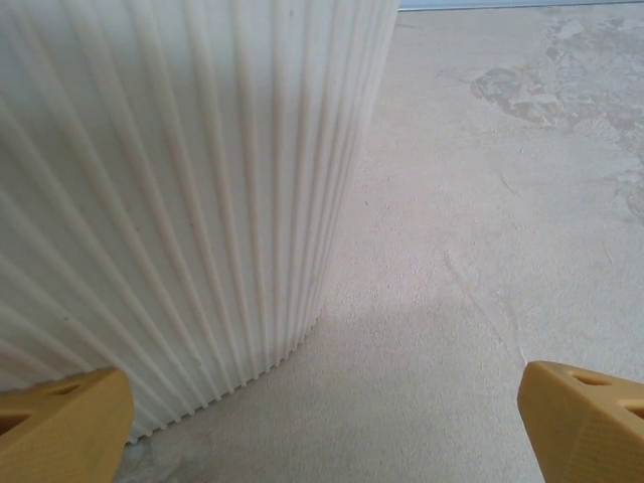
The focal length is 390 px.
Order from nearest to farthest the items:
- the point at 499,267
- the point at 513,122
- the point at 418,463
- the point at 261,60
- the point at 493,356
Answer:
the point at 261,60 → the point at 418,463 → the point at 493,356 → the point at 499,267 → the point at 513,122

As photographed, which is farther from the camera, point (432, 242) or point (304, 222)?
point (432, 242)

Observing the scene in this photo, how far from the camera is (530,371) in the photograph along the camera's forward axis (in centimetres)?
8.9

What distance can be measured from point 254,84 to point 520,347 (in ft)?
0.526

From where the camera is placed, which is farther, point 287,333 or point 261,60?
point 287,333

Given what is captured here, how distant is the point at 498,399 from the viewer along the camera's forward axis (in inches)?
6.08

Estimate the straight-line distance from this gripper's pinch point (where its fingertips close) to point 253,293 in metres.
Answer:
0.031

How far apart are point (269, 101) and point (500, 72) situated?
1.029ft

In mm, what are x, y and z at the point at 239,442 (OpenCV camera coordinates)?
(-28, 74, 142)

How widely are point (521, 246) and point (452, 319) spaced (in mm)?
63

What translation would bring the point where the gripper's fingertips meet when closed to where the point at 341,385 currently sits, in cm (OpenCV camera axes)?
(0.9, 2.4, 6.2)

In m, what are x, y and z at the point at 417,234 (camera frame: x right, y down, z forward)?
(0.052, -0.002, 0.206)

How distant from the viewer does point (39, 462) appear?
0.066 metres

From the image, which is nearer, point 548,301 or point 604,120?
point 548,301

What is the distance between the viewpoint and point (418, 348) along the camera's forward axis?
0.547ft

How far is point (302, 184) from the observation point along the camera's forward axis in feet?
0.299

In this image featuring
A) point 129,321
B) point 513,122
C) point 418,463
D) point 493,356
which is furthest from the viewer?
point 513,122

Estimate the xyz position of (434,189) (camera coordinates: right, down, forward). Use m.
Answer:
(0.068, -0.029, 0.228)

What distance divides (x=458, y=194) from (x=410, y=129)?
2.53 inches

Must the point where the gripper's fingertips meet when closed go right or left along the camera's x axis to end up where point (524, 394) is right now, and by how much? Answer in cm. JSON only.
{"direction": "right", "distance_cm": 4.8}

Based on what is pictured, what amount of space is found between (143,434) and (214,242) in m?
0.093

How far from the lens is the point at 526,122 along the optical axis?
27.5cm

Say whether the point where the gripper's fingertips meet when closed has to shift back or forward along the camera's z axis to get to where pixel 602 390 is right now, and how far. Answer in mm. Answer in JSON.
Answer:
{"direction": "back", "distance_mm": 20}

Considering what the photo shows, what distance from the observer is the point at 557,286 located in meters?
0.189

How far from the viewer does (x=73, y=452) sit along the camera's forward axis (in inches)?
2.93

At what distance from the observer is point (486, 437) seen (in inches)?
5.74

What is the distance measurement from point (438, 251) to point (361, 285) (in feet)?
0.151
